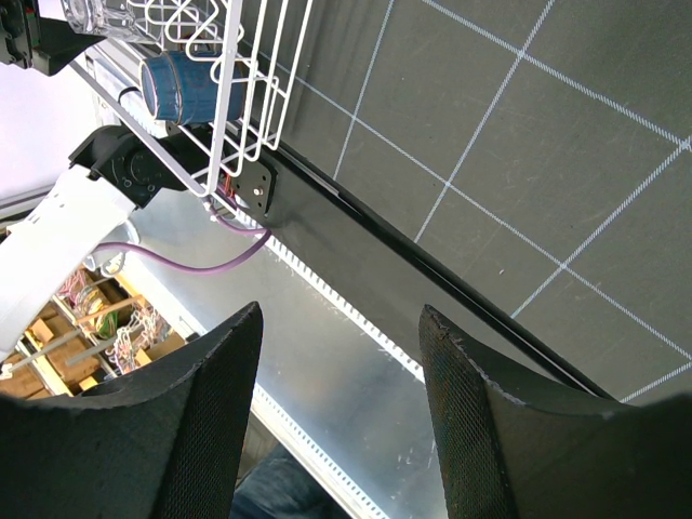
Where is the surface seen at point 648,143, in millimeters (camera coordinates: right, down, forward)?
(179, -69, 249)

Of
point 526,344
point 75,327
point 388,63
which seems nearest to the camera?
point 388,63

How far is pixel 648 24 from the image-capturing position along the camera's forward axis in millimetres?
226

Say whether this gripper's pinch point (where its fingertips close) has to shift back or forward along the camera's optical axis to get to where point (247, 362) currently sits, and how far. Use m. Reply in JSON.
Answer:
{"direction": "back", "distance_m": 0.026}

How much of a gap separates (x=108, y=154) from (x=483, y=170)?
1.121 ft

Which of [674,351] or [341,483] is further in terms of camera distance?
[341,483]

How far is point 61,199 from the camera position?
0.390 m

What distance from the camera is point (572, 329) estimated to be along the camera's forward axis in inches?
13.21

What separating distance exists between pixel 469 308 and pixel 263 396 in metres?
0.528

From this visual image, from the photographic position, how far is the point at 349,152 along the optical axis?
40.0cm

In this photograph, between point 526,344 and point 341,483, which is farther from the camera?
point 341,483

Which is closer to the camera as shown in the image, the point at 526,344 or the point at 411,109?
the point at 411,109

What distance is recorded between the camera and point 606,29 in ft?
0.781

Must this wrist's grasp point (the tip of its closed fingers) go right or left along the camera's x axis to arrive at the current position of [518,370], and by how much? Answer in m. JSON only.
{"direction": "right", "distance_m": 0.039}

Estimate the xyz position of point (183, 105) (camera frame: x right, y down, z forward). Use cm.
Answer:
(-14.7, -13.7, 37.6)

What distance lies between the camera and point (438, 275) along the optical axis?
400 mm

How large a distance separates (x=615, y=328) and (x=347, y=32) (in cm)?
31.0

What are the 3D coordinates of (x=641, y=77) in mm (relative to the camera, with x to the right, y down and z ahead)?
(167, -103, 238)

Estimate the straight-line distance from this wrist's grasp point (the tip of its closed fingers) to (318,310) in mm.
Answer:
401

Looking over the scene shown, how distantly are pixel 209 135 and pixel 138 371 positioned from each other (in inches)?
17.56

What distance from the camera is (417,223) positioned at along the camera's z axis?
38.6cm

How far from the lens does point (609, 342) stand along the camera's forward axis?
1.051ft

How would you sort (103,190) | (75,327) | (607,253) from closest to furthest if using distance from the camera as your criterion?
1. (607,253)
2. (103,190)
3. (75,327)

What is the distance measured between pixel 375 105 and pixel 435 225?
11.5 cm

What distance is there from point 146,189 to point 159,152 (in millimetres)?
52

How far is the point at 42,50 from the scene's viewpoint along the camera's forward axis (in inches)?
14.00

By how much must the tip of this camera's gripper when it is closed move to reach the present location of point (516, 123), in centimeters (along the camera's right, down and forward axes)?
(12.0, -11.2, 14.3)
